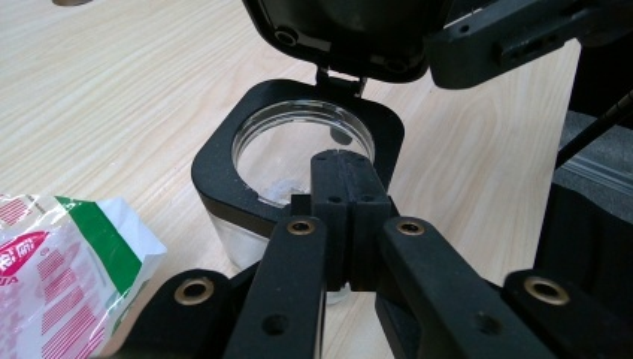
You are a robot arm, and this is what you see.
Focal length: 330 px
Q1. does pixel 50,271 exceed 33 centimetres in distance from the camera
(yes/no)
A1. no

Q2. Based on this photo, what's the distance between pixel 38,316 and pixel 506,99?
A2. 34.1 centimetres

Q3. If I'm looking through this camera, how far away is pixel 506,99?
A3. 28.4 centimetres

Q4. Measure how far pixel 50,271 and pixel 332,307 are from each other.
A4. 13.0 centimetres

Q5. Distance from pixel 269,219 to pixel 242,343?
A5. 5.6 centimetres

